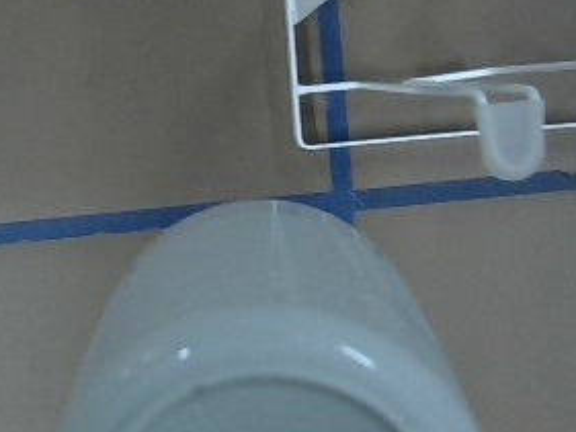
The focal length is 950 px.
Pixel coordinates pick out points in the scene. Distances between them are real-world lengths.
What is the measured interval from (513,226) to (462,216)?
0.98 inches

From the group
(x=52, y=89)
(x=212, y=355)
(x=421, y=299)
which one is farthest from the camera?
(x=421, y=299)

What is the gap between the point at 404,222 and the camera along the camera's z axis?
17.82 inches

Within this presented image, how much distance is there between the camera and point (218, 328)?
0.125m

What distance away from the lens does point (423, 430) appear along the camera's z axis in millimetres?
126

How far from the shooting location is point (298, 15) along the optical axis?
0.422m

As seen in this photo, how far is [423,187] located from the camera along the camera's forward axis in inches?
17.78

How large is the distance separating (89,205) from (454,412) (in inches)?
12.92

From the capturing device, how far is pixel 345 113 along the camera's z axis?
0.444 metres

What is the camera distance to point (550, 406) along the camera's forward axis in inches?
18.47

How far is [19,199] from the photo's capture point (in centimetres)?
43.3

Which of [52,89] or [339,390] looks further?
[52,89]

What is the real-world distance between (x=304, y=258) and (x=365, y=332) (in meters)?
0.028

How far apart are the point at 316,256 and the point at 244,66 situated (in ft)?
0.954

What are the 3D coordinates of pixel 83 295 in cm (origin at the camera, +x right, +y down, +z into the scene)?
(-9.6, 3.8, 44.0)

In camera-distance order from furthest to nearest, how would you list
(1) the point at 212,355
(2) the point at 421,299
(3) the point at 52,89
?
(2) the point at 421,299
(3) the point at 52,89
(1) the point at 212,355

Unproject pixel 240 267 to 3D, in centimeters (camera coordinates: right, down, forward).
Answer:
(-0.7, 0.8, 14.6)

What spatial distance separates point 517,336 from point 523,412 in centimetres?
3.7

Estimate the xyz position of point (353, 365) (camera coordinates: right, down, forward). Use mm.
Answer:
(8, 19, 125)

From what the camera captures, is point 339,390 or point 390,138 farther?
point 390,138

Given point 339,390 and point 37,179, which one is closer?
point 339,390

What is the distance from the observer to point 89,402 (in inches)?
5.01

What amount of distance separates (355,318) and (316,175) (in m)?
0.316
